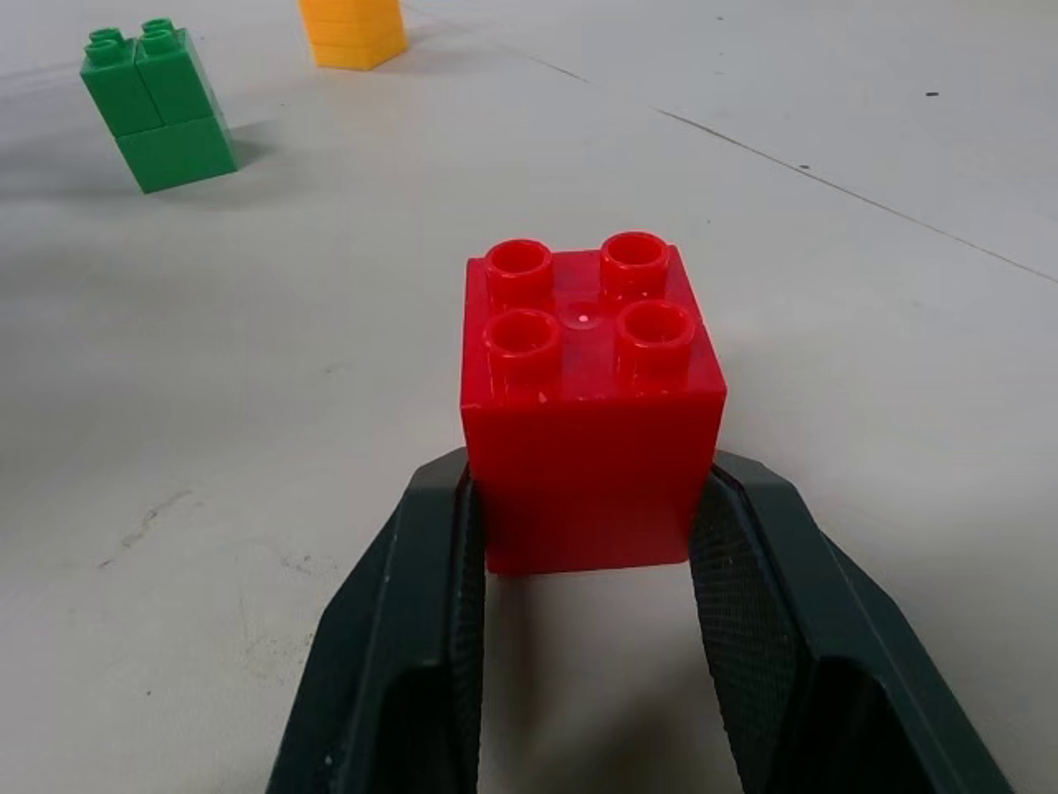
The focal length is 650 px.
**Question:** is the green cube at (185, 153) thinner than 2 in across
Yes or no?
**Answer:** Yes.

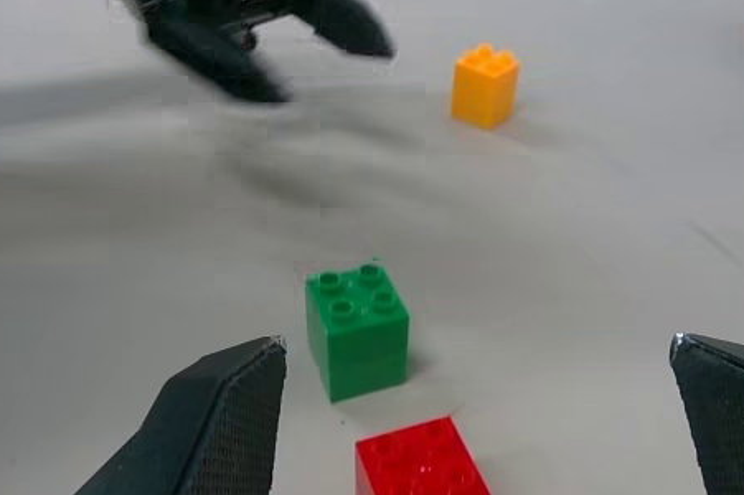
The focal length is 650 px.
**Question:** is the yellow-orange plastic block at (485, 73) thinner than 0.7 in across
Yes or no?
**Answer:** No.

